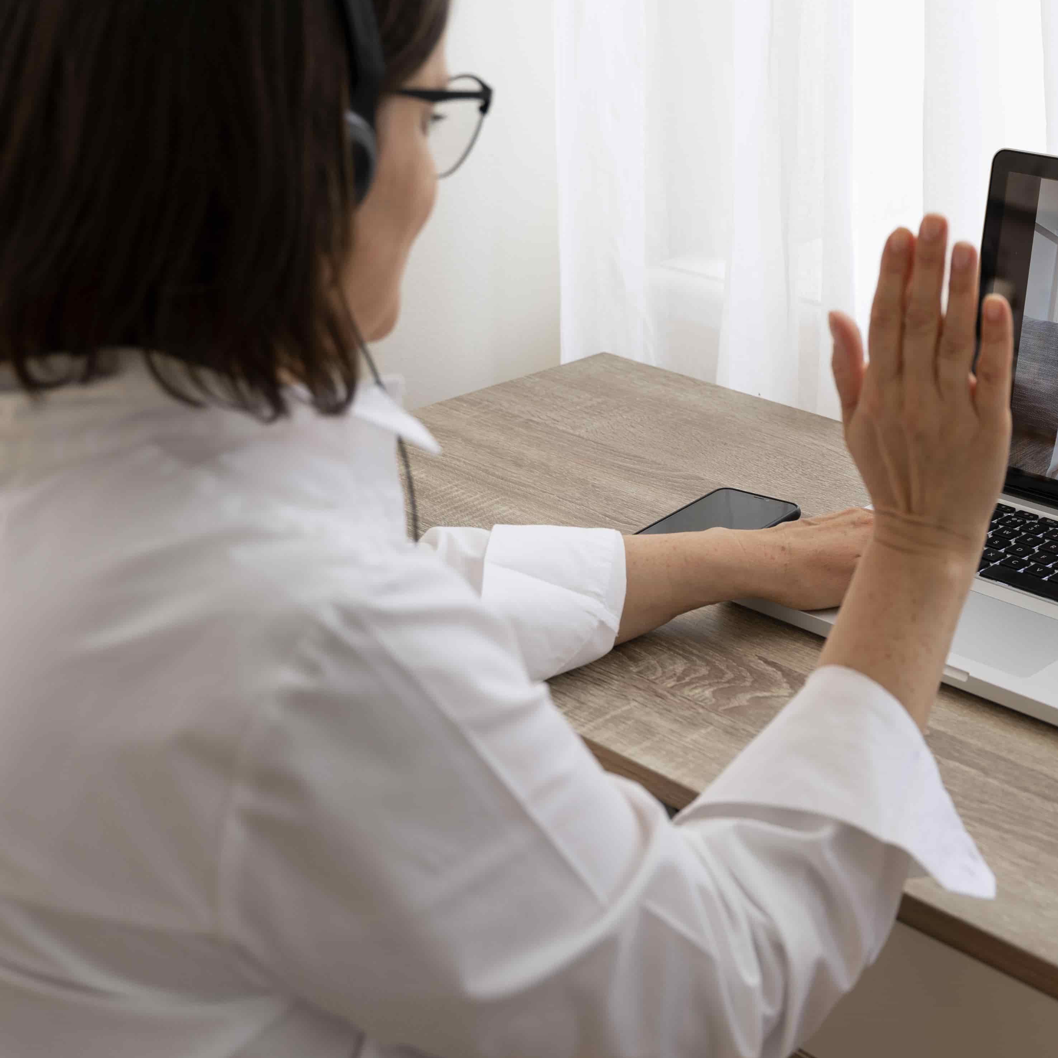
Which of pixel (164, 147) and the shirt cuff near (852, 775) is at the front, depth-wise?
pixel (164, 147)
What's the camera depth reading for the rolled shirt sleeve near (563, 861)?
1029 mm
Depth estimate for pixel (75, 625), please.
979 mm
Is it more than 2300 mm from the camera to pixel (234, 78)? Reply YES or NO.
NO
